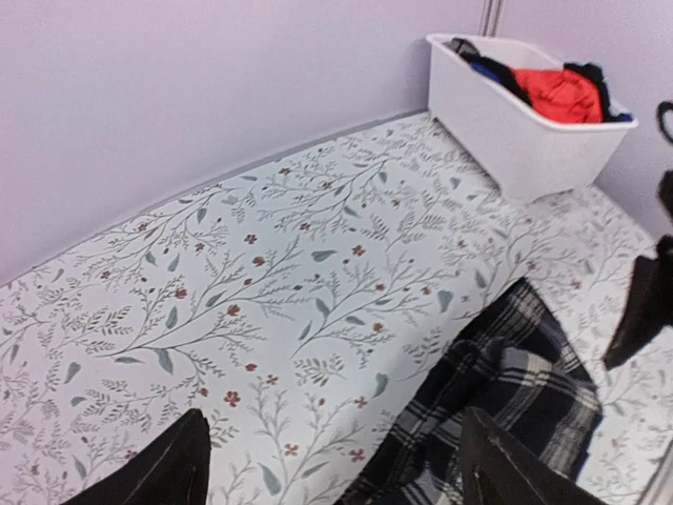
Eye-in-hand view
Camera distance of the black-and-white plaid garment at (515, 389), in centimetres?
22.4cm
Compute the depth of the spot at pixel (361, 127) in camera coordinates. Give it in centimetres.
65.2cm
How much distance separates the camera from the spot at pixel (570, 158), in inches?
17.4in
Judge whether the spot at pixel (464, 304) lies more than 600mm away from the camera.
no
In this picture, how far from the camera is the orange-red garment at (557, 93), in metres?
0.449m
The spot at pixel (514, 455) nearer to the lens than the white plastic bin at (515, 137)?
yes
